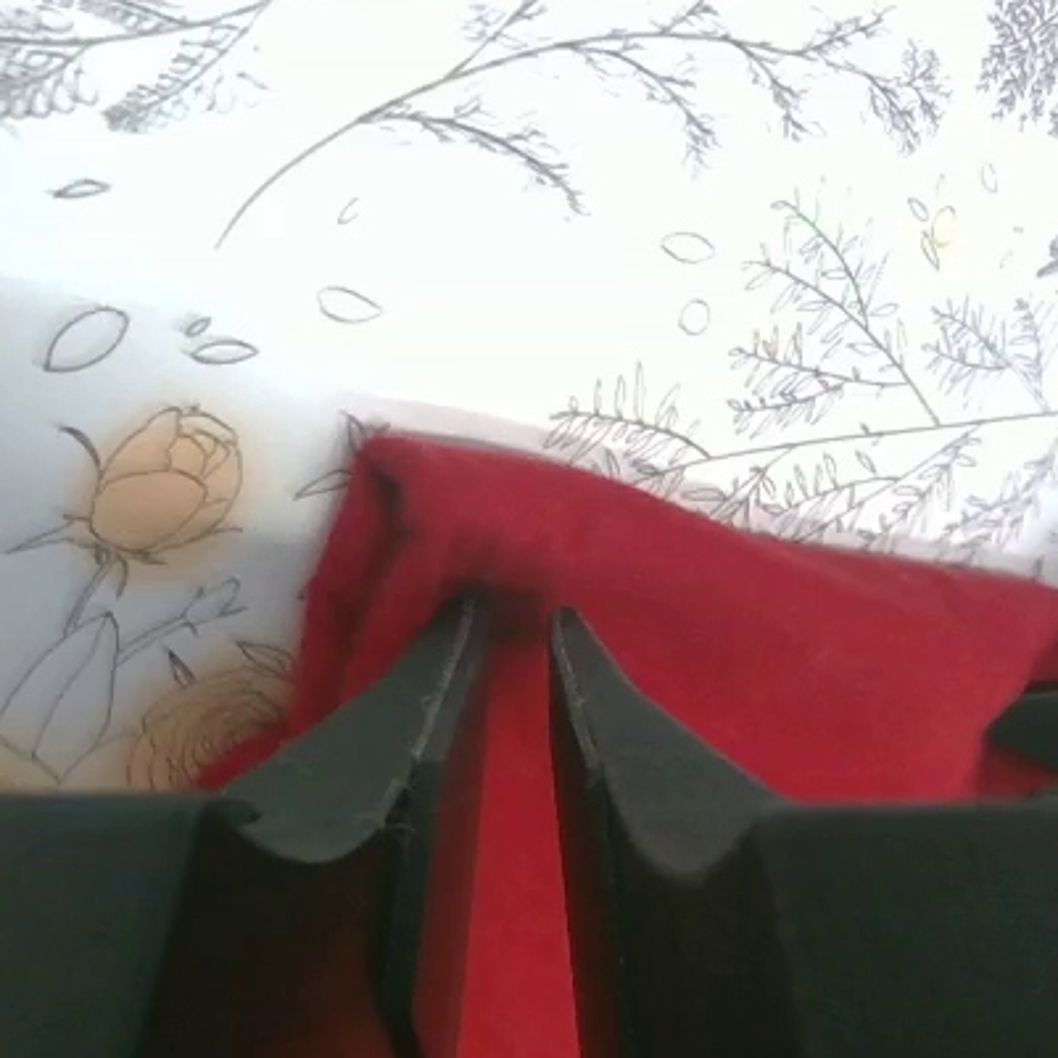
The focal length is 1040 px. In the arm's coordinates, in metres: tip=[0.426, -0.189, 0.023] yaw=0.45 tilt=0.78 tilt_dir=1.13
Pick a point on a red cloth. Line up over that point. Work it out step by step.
Red cloth: at (845, 674)
Spot straight below the gripper: (507, 625)
Gap right in the picture: about 0.078 m
Gap up in the picture: about -0.037 m
Picture right, in the arm's axes = (cos(yaw), sin(yaw)) = (cos(0.45), sin(0.45)) = (0.900, 0.435)
Picture up, in the arm's axes = (-sin(yaw), cos(yaw)) = (-0.435, 0.900)
Move = gap right * picture right + gap up * picture up = 0.078 * (0.900, 0.435) + (-0.037) * (-0.435, 0.900) = (0.086, 0.001) m
New position = tip + move = (0.426, -0.189) + (0.086, 0.001) = (0.512, -0.188) m
Length of the move = sqrt(0.086^2 + 0.001^2) = 0.086 m
Lined up before moving (within 0.02 m)? 0.086 >= 0.02, so no
